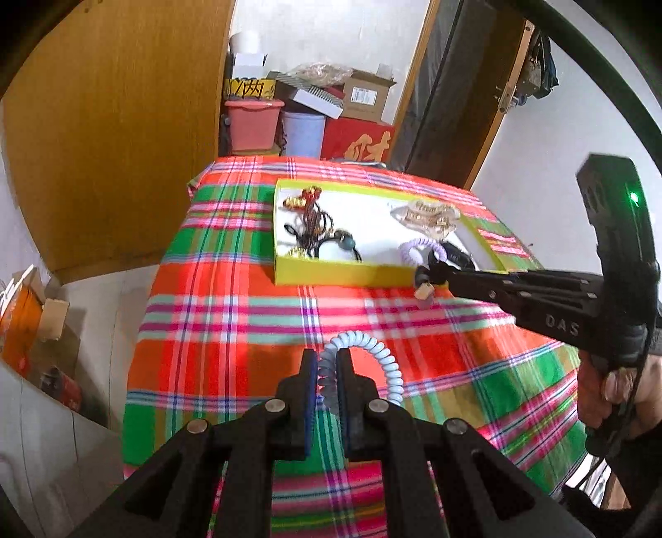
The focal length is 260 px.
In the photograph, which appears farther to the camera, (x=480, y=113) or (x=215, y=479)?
(x=480, y=113)

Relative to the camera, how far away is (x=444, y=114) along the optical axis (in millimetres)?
1469

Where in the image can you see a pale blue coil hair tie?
[372,360]

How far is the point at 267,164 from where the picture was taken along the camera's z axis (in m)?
0.388

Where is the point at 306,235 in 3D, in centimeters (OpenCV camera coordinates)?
(-2.2, -5.3, 25.0)

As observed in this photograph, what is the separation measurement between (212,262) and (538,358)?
37.8 cm

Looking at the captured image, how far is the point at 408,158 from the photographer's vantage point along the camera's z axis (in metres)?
1.744

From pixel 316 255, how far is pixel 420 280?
0.344ft

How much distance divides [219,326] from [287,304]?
0.058m

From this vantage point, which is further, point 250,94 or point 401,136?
point 401,136

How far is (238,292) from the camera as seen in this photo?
0.668 ft

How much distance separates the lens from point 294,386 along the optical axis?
91mm

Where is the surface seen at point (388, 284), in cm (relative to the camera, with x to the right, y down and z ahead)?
(5.8, -0.5, 23.8)

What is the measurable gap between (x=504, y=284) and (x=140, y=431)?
0.839ft

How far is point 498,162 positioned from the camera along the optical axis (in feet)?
4.872

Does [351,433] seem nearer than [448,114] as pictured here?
Yes

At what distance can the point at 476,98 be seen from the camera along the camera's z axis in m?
1.314

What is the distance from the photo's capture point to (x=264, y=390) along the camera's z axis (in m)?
0.156
